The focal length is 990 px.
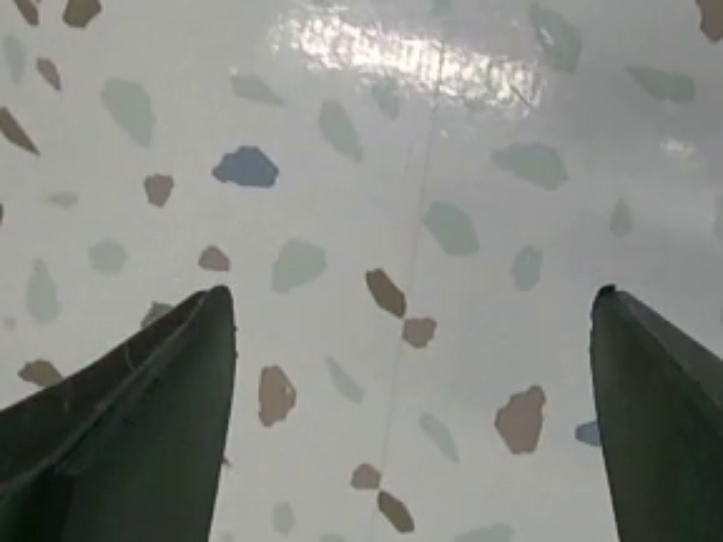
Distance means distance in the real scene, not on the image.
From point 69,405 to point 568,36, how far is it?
140 millimetres

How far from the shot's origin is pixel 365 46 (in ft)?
0.740

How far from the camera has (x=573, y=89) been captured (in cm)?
20.8

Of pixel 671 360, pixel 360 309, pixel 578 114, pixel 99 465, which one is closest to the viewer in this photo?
pixel 99 465

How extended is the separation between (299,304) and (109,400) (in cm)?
16.3

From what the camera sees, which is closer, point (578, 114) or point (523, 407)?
point (578, 114)

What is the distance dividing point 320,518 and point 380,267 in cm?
8.6

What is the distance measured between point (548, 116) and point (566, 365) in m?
0.061

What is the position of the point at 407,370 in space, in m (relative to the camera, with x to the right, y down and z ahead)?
(0.012, 0.025, 0.256)

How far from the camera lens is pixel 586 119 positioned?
0.209 metres

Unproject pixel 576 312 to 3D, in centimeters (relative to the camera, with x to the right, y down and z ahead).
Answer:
(5.0, 0.9, 22.8)

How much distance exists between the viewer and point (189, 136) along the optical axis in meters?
0.259

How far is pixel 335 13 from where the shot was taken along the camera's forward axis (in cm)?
22.6

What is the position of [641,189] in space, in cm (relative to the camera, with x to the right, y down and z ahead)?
(6.0, -1.8, 21.0)

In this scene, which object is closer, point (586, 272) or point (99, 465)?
point (99, 465)

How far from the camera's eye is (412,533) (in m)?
0.278

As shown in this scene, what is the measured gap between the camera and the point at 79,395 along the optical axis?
0.339ft

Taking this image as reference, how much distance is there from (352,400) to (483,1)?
0.373 ft

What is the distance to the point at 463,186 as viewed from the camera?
22.9 centimetres

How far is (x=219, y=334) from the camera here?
0.139m

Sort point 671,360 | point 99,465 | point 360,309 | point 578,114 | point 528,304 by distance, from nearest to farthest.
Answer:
point 99,465
point 671,360
point 578,114
point 528,304
point 360,309

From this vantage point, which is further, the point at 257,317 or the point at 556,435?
the point at 257,317

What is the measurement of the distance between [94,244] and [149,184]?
0.031 metres
